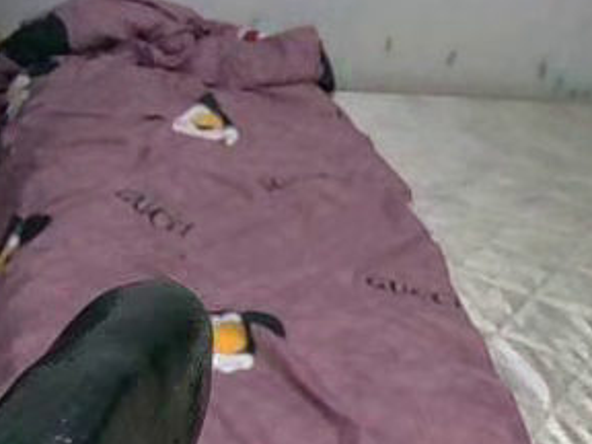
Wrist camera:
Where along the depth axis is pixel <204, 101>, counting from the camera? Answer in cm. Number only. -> 107.3
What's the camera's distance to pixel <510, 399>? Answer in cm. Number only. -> 63.3
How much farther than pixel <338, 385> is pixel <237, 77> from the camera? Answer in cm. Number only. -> 56.3
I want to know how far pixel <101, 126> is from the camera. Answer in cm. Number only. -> 99.0
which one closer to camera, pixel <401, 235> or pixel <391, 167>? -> pixel <401, 235>
